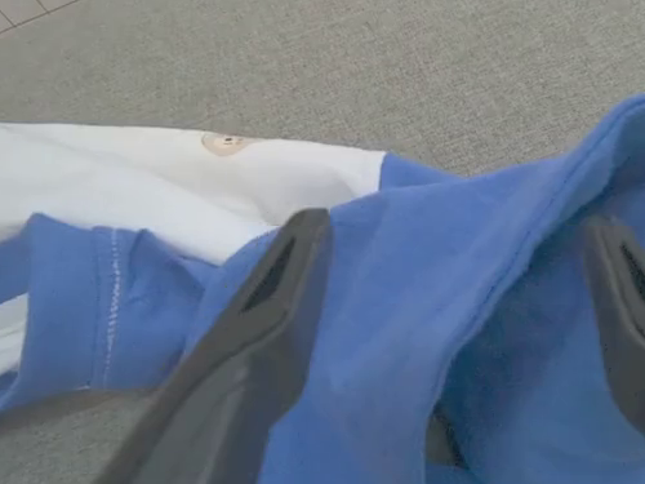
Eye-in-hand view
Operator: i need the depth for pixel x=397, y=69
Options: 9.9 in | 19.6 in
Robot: 9.9 in
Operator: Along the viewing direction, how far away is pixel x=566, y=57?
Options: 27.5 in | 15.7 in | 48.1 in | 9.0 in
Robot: 9.0 in
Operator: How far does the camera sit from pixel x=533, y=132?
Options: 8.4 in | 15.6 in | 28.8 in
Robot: 8.4 in
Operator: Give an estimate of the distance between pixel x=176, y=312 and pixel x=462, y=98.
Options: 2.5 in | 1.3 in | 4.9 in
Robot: 4.9 in
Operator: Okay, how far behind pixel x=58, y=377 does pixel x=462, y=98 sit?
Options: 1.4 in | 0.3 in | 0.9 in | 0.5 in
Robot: 1.4 in
